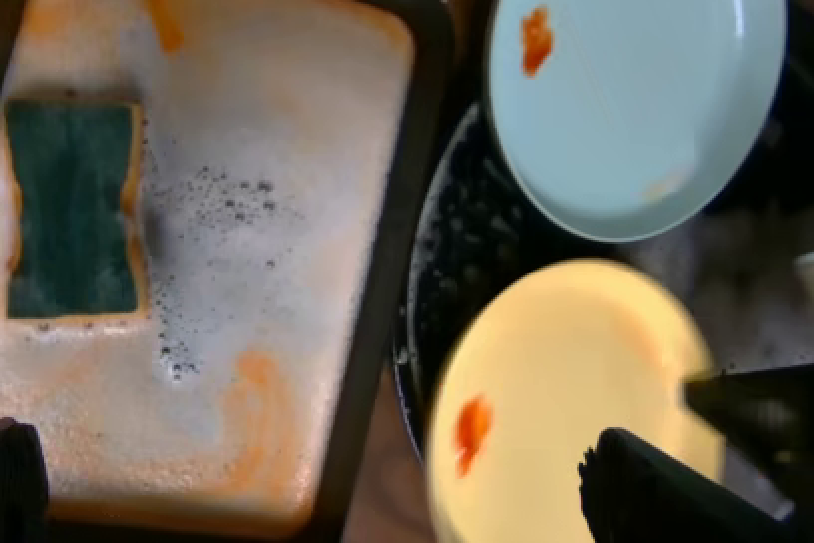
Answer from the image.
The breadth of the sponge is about 5 centimetres.
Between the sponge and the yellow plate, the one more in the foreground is the sponge.
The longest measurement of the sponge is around 9 centimetres.
